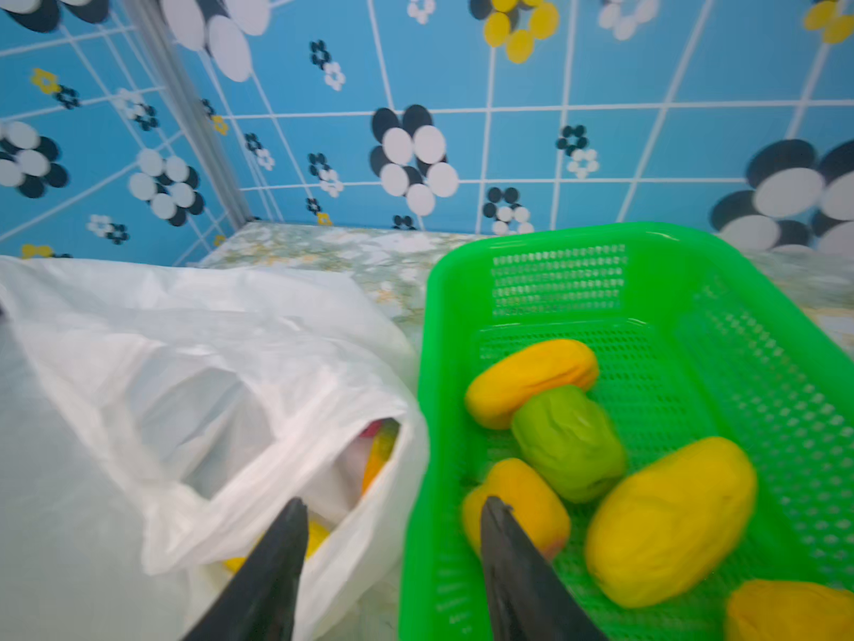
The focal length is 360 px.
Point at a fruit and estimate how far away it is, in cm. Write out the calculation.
Location: (667, 516)
Edge pixels: (588, 572), (756, 479)
Apparent span = sqrt((756 - 588)^2 + (572 - 479)^2) = 192 px
Real span: about 11.8 cm
Distance from the camera = focal length * real span / apparent span = 360 * 11.8 / 192 = 22.1 cm
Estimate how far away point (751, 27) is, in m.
0.351
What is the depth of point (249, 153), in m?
0.751
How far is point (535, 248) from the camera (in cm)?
37.9
